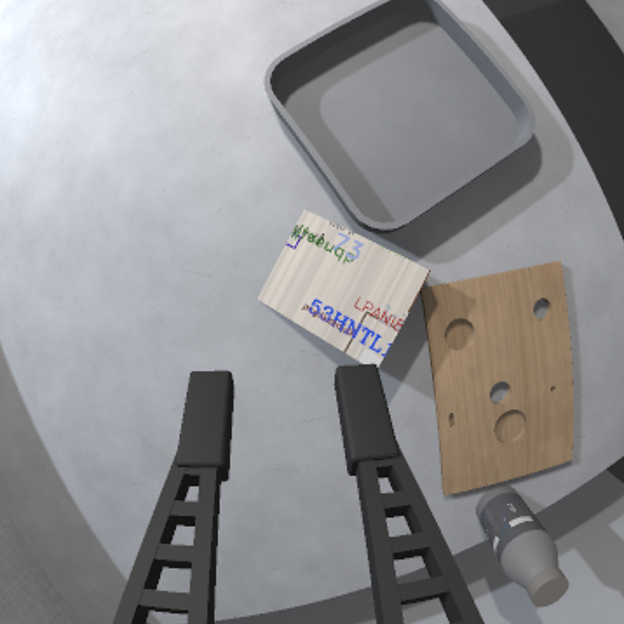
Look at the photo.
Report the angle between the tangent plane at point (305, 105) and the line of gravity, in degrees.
90
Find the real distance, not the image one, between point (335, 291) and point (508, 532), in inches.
10
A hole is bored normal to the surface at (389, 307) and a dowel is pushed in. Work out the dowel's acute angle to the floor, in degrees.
72
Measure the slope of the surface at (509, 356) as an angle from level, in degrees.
0
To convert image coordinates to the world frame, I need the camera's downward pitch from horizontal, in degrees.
83
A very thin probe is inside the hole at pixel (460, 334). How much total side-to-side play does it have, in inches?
1
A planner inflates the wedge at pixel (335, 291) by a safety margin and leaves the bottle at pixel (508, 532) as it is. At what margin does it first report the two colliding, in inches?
7
